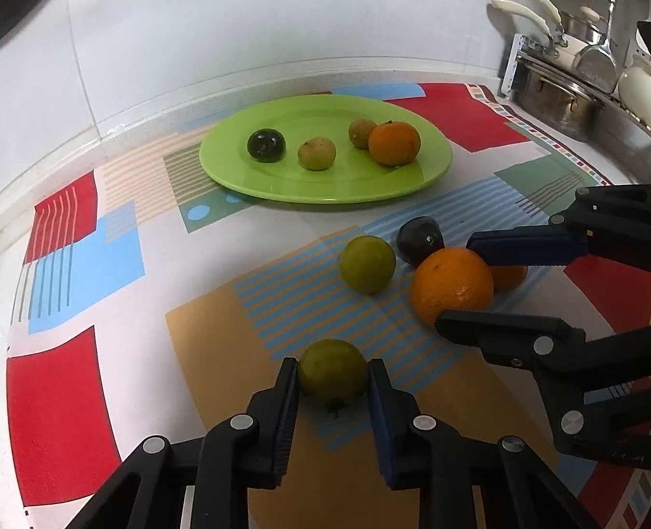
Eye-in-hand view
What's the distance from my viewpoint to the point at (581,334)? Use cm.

6.6 cm

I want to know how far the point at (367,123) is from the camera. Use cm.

22.7 cm

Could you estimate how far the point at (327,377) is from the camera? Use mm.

98 mm

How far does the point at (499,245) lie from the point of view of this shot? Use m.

0.119 m

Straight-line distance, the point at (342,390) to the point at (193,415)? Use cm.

6.9 cm

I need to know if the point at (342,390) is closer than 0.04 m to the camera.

no

